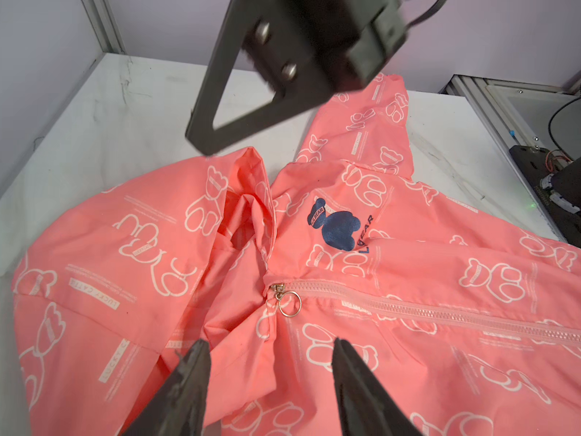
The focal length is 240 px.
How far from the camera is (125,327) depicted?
180mm

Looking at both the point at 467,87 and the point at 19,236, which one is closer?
the point at 19,236

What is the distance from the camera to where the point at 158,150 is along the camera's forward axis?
1.070 feet

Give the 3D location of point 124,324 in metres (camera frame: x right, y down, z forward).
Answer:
(-0.128, 0.076, 0.180)

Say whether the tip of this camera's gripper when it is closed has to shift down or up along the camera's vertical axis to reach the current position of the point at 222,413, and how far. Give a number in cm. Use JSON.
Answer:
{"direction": "down", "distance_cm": 7.8}

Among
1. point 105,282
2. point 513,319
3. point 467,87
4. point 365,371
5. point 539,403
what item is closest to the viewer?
point 365,371

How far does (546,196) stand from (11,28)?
2.540 feet

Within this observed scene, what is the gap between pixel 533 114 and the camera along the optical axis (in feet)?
1.795

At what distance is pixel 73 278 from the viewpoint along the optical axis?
0.179 meters

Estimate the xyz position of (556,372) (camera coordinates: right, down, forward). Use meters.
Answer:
(0.251, 0.137, 0.246)

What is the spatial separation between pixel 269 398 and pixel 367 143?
351 millimetres

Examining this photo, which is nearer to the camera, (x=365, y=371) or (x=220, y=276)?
(x=365, y=371)

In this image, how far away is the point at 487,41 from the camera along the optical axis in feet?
1.745

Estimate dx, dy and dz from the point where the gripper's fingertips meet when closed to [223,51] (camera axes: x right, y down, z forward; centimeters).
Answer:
(-2.4, -11.7, 0.8)

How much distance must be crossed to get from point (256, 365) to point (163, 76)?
0.447 meters

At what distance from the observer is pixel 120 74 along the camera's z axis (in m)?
0.398

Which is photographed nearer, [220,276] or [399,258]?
[220,276]

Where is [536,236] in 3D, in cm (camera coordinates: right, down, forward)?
(32.5, 2.3, 34.0)

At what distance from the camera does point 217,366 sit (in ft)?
0.584

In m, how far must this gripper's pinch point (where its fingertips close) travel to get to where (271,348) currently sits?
0.117

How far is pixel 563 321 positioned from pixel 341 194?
10.20 inches

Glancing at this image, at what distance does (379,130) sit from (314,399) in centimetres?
38.0

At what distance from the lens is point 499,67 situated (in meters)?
0.578

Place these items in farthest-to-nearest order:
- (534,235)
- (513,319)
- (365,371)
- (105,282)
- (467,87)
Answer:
(467,87), (534,235), (513,319), (105,282), (365,371)

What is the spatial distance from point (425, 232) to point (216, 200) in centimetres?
26.0

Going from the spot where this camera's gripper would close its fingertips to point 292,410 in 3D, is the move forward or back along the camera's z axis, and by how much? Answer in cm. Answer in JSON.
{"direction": "forward", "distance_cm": 8.1}

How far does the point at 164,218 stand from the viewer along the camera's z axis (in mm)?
221
